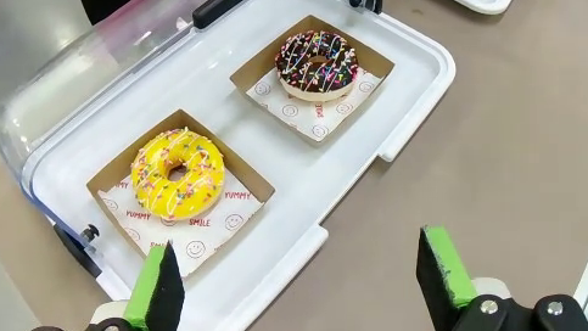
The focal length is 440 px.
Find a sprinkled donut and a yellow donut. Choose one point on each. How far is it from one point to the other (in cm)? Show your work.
Sprinkled donut: pixel (317, 67), depth ≈ 48.3 cm
Yellow donut: pixel (182, 198), depth ≈ 39.9 cm
Gap across the image ≈ 18.5 cm
Depth gap = 48.3 - 39.9 = 8.4 cm
Straight-line distance = √(gap across the image² + depth gap²) = √(18.5² + 8.4²) = 20.3 cm
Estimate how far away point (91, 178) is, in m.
0.41
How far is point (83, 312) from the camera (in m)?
0.37
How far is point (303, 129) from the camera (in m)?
0.48
